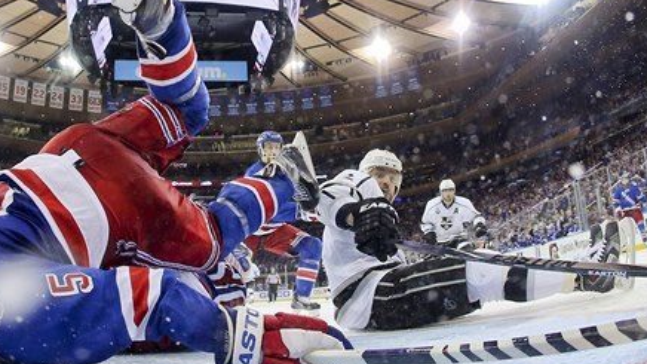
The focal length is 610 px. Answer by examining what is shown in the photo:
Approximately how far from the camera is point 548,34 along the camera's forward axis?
1523cm

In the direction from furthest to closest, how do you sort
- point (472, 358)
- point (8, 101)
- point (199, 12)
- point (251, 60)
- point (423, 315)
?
point (8, 101), point (251, 60), point (199, 12), point (423, 315), point (472, 358)

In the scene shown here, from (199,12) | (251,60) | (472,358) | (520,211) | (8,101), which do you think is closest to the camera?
(472,358)

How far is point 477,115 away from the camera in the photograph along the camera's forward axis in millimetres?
19692

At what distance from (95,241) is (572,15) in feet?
47.9

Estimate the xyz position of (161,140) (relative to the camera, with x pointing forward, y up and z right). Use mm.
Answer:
(2031, 140, -548)

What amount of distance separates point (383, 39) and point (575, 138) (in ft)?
18.1

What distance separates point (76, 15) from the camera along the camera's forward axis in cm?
816

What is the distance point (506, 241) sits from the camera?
1300 centimetres

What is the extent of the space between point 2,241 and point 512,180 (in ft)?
59.7

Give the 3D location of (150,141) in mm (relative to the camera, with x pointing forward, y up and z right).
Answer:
(1992, 133, -572)

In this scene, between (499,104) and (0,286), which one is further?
(499,104)

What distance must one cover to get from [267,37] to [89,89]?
11.0m

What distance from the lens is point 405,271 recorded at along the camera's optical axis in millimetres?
2951

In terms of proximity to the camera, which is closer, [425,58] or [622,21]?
[622,21]

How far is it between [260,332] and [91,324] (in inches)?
14.5

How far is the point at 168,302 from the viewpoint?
131 centimetres

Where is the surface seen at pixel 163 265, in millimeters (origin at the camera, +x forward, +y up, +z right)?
(1974, -271, -521)

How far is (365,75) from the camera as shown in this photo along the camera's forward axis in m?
19.1

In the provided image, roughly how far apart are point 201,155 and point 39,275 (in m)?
19.5

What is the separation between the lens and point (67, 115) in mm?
18857

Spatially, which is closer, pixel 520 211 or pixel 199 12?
pixel 199 12

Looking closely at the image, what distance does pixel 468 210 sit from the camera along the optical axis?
7.16 metres
